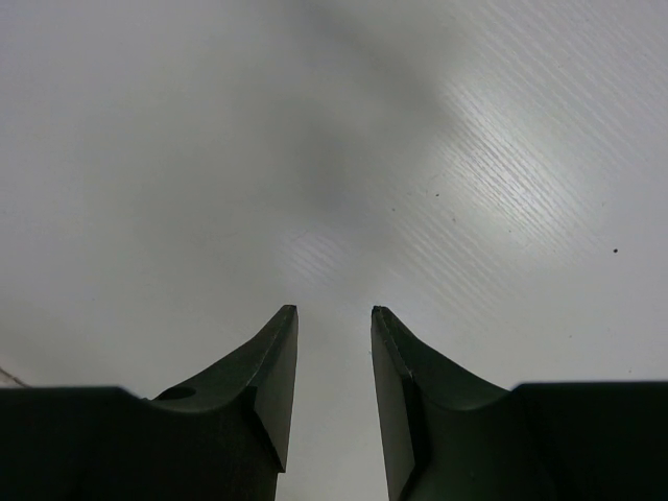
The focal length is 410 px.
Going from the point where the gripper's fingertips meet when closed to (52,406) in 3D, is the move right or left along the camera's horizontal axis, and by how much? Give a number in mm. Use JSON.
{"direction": "left", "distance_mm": 21}

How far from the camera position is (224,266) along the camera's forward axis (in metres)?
0.274

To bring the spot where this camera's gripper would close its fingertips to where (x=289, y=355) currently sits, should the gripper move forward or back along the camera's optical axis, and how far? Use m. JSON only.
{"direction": "back", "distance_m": 0.022}

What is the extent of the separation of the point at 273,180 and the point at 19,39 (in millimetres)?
168

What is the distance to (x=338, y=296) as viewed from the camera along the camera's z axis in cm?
27.0

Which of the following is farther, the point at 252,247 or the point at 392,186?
the point at 252,247

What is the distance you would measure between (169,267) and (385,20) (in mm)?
203

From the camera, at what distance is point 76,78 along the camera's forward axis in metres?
0.241

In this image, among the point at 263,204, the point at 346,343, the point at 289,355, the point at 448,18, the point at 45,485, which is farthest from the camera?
the point at 346,343

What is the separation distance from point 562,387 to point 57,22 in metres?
0.303

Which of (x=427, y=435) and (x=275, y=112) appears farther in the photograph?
(x=275, y=112)

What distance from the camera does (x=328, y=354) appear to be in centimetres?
28.8

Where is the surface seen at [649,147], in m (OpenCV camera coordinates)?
(0.161, -0.056, 0.212)

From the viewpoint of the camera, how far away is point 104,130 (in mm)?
251

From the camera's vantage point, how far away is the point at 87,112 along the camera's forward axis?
9.77 inches

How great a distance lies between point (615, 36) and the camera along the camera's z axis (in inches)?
7.73

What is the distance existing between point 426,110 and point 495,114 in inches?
1.43

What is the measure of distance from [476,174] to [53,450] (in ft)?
0.752

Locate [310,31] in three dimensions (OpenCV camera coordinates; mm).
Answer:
(-16, -118, 215)

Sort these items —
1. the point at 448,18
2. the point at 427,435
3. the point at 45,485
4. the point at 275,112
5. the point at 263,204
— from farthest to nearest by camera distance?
the point at 263,204 > the point at 275,112 > the point at 448,18 > the point at 427,435 > the point at 45,485

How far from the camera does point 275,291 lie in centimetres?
27.6

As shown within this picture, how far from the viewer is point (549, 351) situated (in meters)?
0.263

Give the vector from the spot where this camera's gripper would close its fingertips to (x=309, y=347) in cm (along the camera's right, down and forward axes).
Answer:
(-2.0, 4.2, 13.9)

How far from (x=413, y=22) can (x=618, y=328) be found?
0.216 m

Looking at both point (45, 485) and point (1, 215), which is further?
point (1, 215)

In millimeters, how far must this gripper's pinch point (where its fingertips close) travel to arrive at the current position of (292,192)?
119

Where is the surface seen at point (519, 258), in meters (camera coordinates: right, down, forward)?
(0.106, 0.002, 0.244)
